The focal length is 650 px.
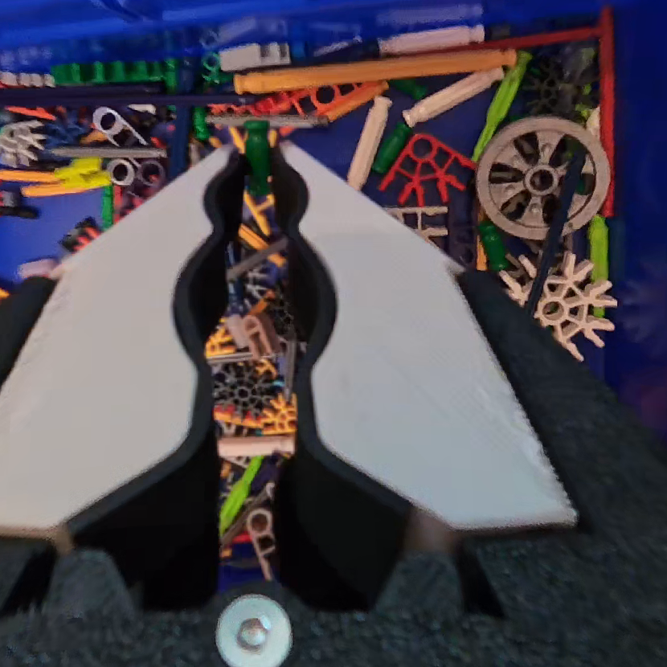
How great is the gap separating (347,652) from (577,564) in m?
0.025

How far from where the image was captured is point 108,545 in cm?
6.7

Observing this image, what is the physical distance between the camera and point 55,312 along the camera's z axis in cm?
8.6

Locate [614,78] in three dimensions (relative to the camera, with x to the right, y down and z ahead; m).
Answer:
(0.084, -0.080, 0.197)

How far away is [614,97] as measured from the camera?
0.199 meters

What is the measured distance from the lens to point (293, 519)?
0.806 ft

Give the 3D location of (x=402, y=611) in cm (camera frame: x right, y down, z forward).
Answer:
(0.5, 2.3, 6.2)

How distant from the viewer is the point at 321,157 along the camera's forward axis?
0.212 metres

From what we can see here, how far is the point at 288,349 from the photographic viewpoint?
0.230 meters

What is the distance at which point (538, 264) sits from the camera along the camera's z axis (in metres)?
0.208

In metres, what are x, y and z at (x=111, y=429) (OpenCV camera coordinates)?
(-0.025, 0.010, 0.073)

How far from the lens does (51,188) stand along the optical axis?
21.5 centimetres

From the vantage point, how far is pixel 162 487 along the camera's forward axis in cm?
7.0
